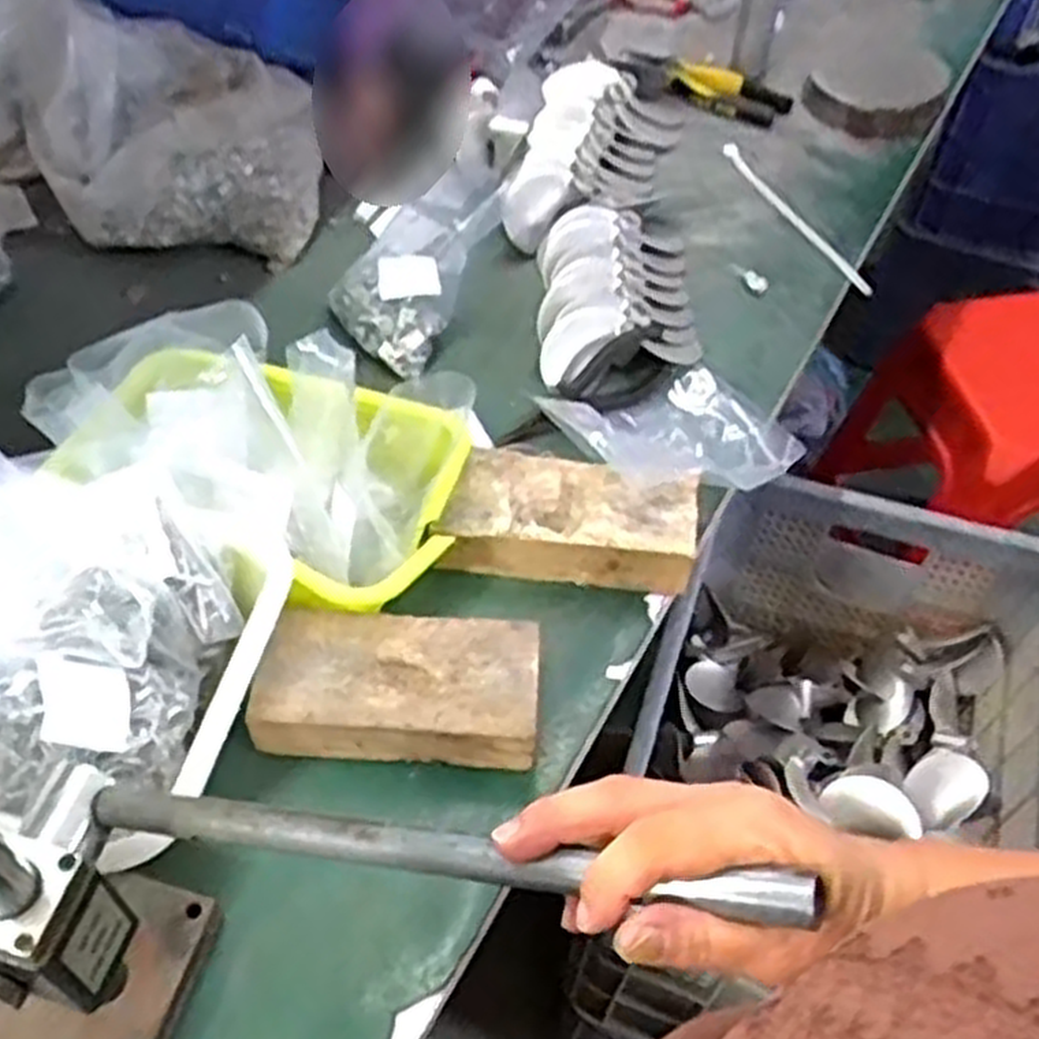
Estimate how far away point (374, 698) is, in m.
0.629
